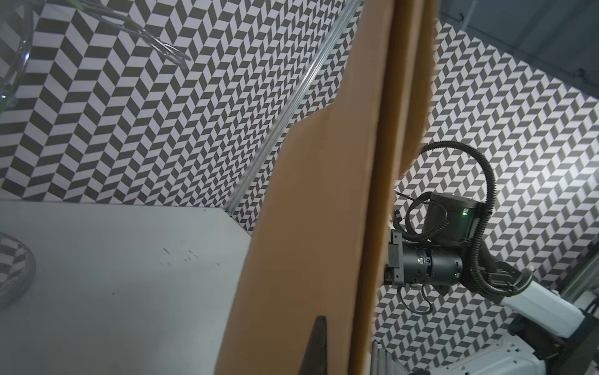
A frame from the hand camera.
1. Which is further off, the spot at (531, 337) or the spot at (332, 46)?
the spot at (332, 46)
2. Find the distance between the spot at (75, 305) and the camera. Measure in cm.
29.3 centimeters
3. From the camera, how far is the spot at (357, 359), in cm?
6.1 centimeters
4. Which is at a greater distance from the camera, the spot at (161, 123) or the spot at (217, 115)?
the spot at (217, 115)
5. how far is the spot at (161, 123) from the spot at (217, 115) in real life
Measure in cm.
14.6 centimeters
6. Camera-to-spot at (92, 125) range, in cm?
40.1 centimeters
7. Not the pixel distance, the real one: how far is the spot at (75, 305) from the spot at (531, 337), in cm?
74.3 centimeters
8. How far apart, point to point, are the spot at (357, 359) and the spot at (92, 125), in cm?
58.1 centimeters
